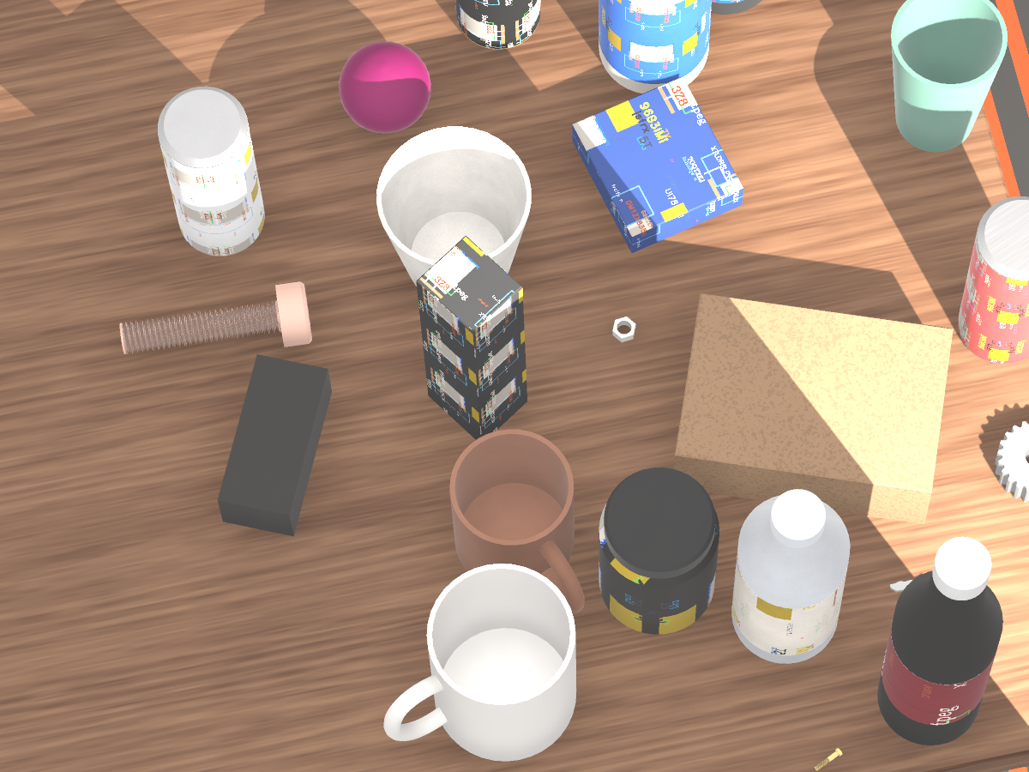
1. Tell me how far into the scene the box seen at x=657, y=165 sits, measured from the camera. Measure in feet. Just the number.
7.8
2. What is the distance between the box seen at x=657, y=165 and the point at x=1022, y=263, measured point to point (feet)? Just the number.
0.9
3. Along the viewing direction, how far away is the can seen at x=212, y=170 (feet)? Just the number.
7.5
